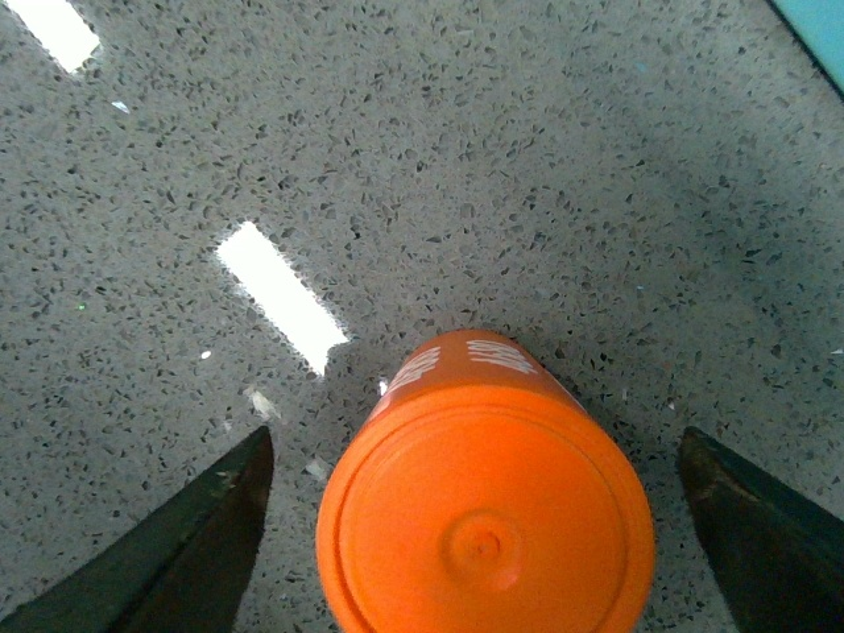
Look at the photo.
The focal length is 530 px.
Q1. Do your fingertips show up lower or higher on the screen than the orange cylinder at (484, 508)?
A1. Higher

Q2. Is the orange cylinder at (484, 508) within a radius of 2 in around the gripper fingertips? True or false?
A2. True

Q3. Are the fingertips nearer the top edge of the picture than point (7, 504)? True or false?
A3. True

